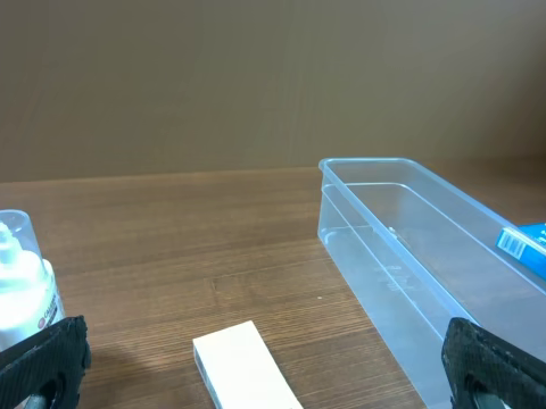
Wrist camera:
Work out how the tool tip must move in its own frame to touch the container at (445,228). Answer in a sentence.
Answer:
Move 19.9cm to the right, 13.4cm down and 29.0cm forward.
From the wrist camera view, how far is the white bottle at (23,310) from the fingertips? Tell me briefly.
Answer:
Looks like 18.0cm.
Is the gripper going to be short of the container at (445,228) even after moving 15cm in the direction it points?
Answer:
Yes.
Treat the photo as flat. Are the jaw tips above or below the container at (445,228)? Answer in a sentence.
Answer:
The jaw tips appear below the container at (445,228) in the photo.
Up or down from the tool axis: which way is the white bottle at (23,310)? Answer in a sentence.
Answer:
Shift down.
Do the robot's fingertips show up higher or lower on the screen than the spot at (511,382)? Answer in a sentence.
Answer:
In the photo, the robot's fingertips appear higher than the spot at (511,382).
